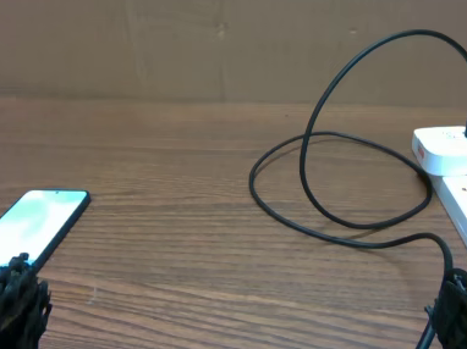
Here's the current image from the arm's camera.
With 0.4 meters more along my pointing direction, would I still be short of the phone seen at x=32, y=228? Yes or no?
no
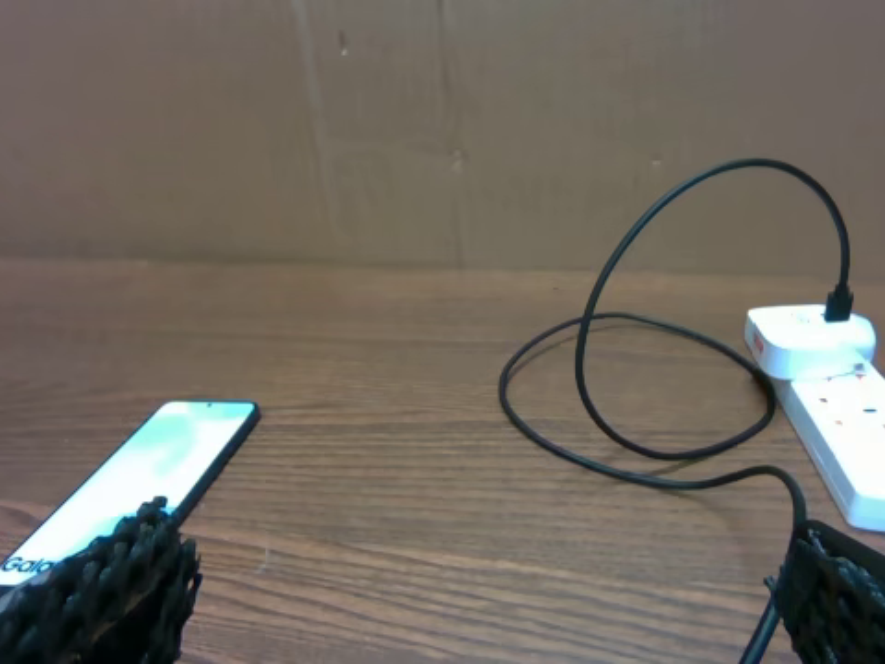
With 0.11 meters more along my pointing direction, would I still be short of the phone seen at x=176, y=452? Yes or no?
yes
